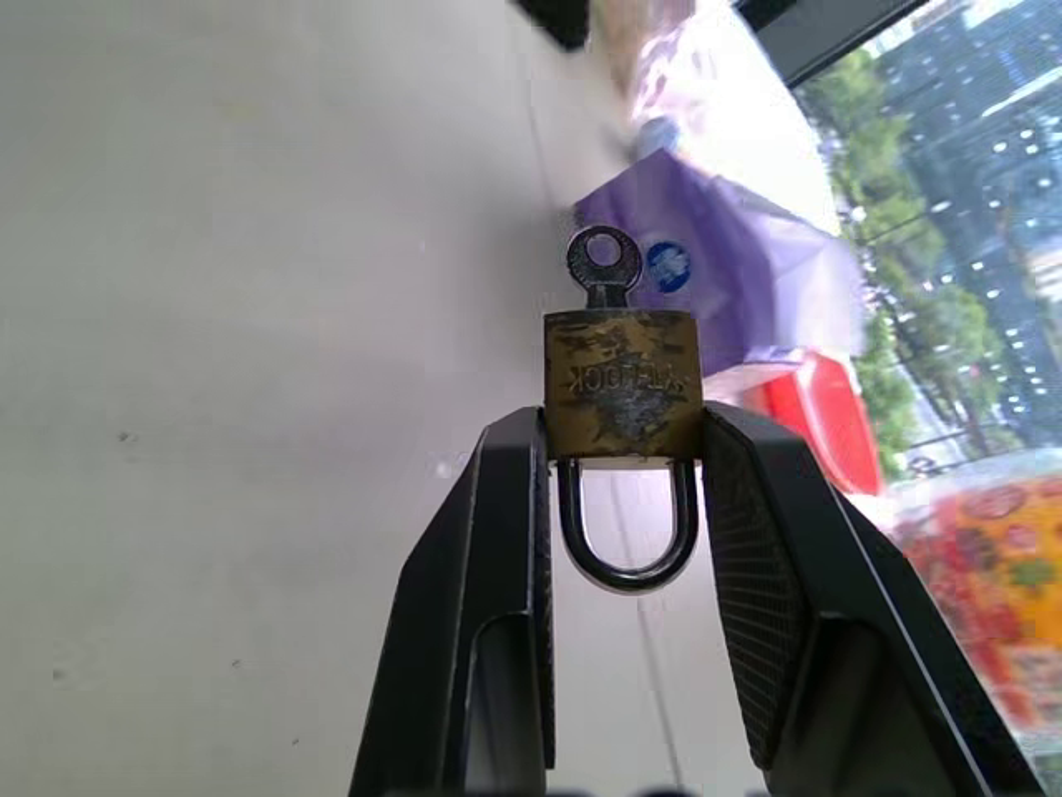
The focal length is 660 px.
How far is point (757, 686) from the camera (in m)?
0.071
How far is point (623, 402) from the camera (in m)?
0.096
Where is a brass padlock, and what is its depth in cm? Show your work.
Position in the image: (624, 399)
Edge pixels: (545, 409), (701, 409)
Size in pixels = 701 − 545 = 156 px
Actual size ≈ 2.3 cm
Depth = focal length × actual size / size in pixels = 660 × 2.3 / 156 = 9.7 cm
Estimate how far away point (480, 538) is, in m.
0.067
